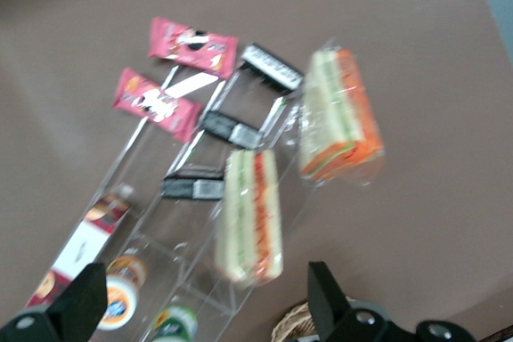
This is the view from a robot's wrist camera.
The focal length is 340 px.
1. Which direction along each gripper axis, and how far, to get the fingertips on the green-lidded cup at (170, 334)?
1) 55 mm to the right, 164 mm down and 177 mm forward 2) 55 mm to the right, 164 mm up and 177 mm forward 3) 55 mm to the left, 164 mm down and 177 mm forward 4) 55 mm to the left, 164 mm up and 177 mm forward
3) 55 mm to the left, 164 mm down and 177 mm forward
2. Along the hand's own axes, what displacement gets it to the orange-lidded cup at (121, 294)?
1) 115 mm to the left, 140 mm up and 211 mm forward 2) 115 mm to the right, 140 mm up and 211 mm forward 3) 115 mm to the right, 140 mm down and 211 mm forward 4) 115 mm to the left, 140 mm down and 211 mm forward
4) 115 mm to the left, 140 mm down and 211 mm forward
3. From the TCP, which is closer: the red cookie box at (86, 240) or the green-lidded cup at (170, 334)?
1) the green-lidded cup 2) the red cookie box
1) the green-lidded cup
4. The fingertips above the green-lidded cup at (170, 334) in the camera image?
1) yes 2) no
1) yes
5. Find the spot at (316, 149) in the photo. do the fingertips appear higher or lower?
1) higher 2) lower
2) lower
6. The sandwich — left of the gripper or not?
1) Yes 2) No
2) No
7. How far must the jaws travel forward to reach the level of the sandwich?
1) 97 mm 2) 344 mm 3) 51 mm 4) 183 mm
4) 183 mm
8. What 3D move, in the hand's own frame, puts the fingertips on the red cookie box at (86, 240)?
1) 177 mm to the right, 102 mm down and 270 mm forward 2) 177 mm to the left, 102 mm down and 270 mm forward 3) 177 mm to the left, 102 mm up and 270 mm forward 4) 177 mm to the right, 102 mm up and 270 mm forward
2) 177 mm to the left, 102 mm down and 270 mm forward
